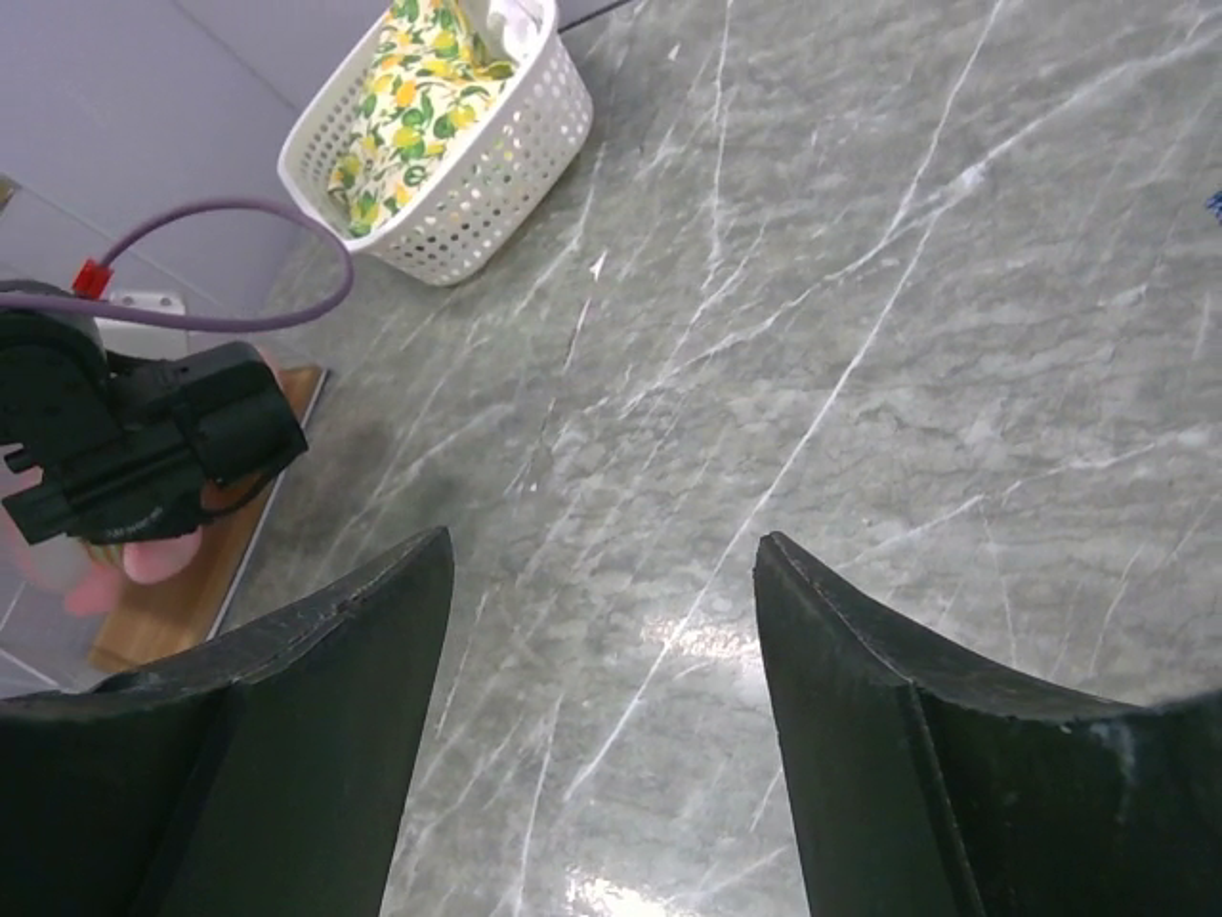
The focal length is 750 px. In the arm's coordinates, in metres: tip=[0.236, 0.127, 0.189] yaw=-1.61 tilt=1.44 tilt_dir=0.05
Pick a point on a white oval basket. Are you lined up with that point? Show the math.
White oval basket: at (510, 157)
Spot straight below the gripper: (899, 712)
Offset right in the picture ≈ -0.183 m
Offset up in the picture ≈ 0.390 m
Picture right, in the arm's axes = (cos(yaw), sin(yaw)) = (cos(-1.61), sin(-1.61)) = (-0.039, -0.999)
Picture up, in the arm's axes = (-sin(yaw), cos(yaw)) = (0.999, -0.039)
Move = offset right · picture right + offset up · picture up = -0.183 · (-0.039, -0.999) + 0.390 · (0.999, -0.039) = (0.397, 0.168) m
Target = tip + move = (0.236, 0.127) + (0.397, 0.168) = (0.633, 0.295) m
Distance to move = √(0.397² + 0.168²) = 0.431 m
Lined up (within 0.02 m)? 0.431 ≥ 0.02, so no
